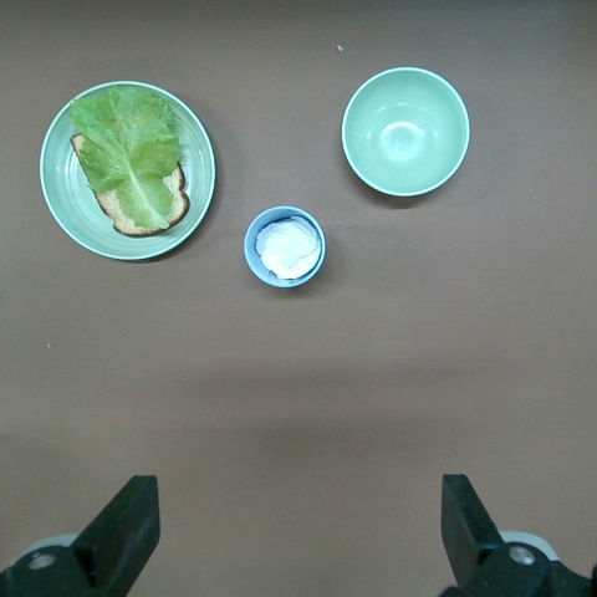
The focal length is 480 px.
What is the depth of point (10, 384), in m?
0.587
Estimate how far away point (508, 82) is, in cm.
55.8
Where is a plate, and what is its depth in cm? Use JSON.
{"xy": [72, 204], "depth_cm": 55.5}
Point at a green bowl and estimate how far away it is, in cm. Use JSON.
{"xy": [407, 121], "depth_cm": 54.8}
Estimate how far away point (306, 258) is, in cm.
52.5
